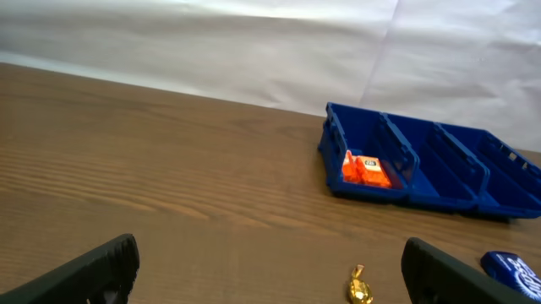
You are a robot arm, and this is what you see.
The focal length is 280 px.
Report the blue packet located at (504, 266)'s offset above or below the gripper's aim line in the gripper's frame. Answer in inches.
6.7 inches down

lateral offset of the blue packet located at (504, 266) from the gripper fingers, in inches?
9.9 inches to the right

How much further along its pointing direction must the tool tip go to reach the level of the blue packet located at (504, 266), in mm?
~156 millimeters

